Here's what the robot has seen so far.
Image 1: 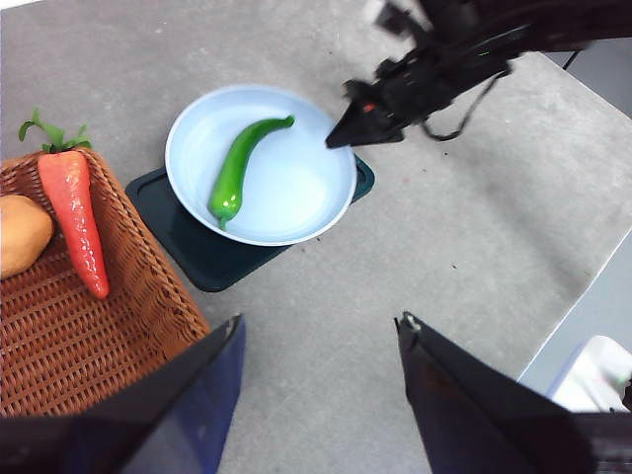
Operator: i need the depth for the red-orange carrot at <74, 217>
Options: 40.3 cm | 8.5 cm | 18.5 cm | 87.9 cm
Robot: 40.3 cm
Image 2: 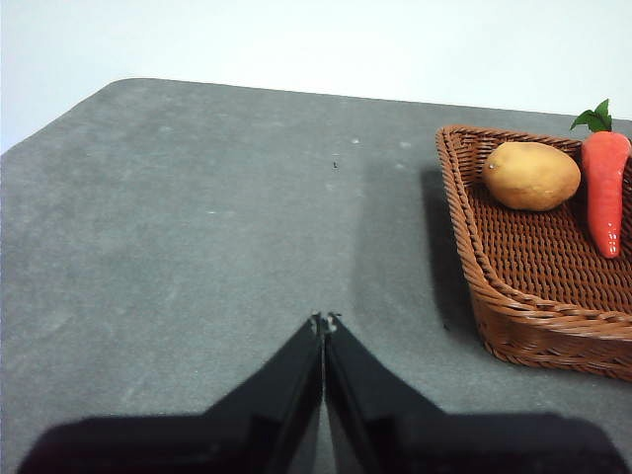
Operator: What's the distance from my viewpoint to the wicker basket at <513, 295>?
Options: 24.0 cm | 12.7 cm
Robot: 24.0 cm
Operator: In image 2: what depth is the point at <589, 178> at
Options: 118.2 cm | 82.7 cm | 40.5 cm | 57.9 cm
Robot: 40.5 cm
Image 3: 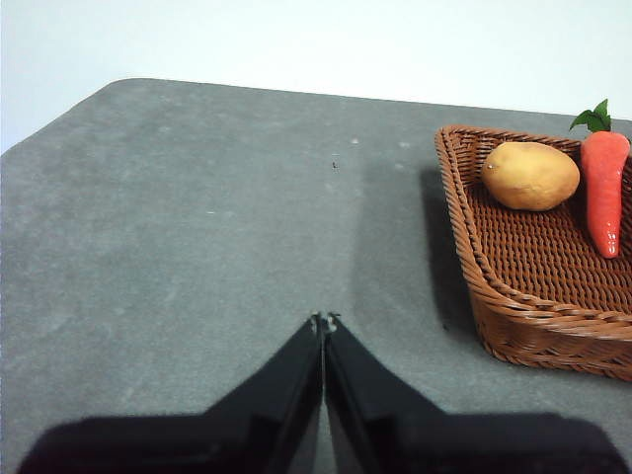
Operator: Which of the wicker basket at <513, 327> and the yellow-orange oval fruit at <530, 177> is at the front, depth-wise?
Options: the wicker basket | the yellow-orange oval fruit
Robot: the wicker basket
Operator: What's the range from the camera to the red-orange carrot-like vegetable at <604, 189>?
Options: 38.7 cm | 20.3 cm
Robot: 38.7 cm
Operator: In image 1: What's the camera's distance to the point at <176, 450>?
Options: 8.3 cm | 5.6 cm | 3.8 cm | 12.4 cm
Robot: 8.3 cm
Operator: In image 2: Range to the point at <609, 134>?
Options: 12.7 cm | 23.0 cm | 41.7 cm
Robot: 41.7 cm
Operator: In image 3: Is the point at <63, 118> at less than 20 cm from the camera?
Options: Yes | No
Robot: No
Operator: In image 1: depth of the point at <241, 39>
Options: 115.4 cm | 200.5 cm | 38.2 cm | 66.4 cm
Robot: 66.4 cm
